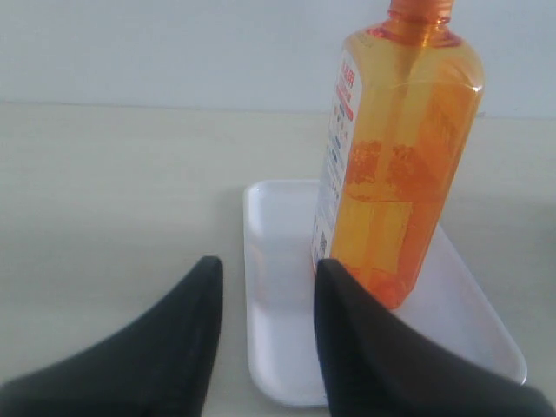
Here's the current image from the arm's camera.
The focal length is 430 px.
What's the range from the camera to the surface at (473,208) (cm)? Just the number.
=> 48.2
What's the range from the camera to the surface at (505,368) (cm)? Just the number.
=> 31.1
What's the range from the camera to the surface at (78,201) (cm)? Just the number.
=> 46.1
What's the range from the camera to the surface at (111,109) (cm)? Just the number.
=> 67.0
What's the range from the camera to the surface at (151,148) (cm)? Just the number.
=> 56.8
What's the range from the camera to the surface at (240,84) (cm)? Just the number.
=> 66.1
